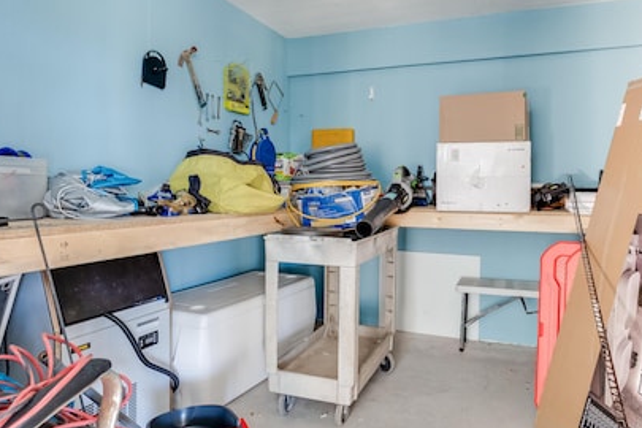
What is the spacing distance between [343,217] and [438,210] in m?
0.65

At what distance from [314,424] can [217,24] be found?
2.35 meters

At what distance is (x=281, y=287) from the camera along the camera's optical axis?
2470mm

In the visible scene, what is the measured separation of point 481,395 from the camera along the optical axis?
2160 mm

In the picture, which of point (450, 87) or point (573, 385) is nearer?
point (573, 385)

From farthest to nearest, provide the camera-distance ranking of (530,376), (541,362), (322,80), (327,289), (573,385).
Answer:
1. (322,80)
2. (327,289)
3. (530,376)
4. (541,362)
5. (573,385)

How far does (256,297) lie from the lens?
2258 millimetres

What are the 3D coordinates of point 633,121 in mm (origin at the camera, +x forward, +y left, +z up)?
(1617, -1306, 388)

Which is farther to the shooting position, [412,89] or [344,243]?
[412,89]

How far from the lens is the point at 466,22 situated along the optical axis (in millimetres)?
2860

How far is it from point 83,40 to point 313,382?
1839 millimetres

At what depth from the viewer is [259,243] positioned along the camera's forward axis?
3108 millimetres

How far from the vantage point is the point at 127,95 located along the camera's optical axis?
2133 millimetres

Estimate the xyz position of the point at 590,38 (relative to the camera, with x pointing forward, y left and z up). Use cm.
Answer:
(255, -177, 115)

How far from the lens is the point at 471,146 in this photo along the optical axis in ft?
7.37

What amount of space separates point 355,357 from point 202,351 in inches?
27.5

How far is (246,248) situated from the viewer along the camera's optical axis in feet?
9.80

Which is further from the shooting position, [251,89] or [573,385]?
[251,89]

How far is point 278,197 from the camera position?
6.98ft

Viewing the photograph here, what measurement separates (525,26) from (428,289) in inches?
78.1

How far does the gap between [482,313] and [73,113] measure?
2699 millimetres

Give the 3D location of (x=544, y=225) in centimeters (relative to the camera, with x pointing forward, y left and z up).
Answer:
(207, -117, -6)

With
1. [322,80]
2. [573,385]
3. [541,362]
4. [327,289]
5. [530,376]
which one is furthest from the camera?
[322,80]
